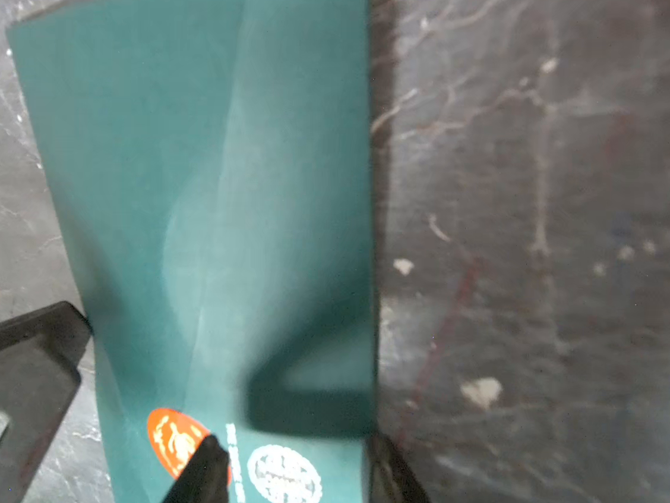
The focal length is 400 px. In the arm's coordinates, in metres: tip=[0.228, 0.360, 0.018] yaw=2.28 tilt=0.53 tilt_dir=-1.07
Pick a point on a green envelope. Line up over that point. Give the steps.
Green envelope: at (196, 82)
Where the gripper would land: (313, 438)
Offset right in the picture ~ -0.029 m
Offset up in the picture ~ 0.077 m
Picture right, in the arm's axes = (cos(yaw), sin(yaw)) = (cos(2.28), sin(2.28)) = (-0.651, 0.759)
Picture up, in the arm's axes = (-sin(yaw), cos(yaw)) = (-0.759, -0.651)
Move = offset right * picture right + offset up * picture up = -0.029 * (-0.651, 0.759) + 0.077 * (-0.759, -0.651) = (-0.040, -0.072) m
Target = tip + move = (0.228, 0.360) + (-0.040, -0.072) = (0.188, 0.288) m
Length of the move = sqrt((-0.040)**2 + (-0.072)**2) = 0.082 m
Lined up to begin with (within 0.02 m)? 0.082 >= 0.02, so no
